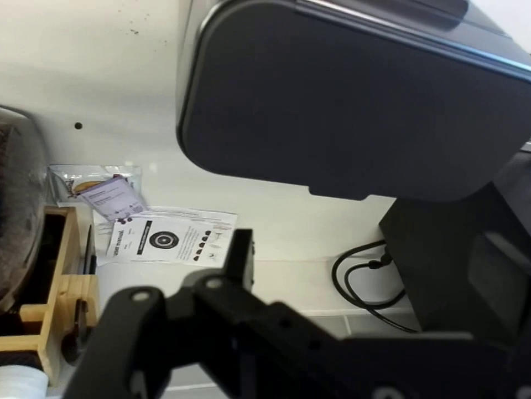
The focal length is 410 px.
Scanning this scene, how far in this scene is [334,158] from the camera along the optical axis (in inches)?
11.01

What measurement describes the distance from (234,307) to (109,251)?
0.576m

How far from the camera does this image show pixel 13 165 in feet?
1.311

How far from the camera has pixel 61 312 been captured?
482 mm

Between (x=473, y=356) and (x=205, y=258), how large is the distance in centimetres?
61.3

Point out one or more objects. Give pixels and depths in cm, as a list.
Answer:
- lid (359,105): 24.8 cm

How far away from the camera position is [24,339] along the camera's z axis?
0.431 meters

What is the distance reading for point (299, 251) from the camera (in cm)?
73.6

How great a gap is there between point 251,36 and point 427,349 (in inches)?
6.65

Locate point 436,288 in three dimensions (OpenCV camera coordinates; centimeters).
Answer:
(24.4, 12.6, 56.7)

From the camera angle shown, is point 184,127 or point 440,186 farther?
point 440,186

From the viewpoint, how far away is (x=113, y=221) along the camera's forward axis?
0.588 meters

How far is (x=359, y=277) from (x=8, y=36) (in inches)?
25.55

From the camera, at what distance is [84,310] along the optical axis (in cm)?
50.8

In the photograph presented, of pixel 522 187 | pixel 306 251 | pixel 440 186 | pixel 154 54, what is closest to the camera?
pixel 440 186

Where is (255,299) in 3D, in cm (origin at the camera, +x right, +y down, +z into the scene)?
(-0.3, 2.6, 10.6)

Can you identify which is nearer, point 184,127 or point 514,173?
point 184,127

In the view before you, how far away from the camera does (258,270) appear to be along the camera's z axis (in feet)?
2.407
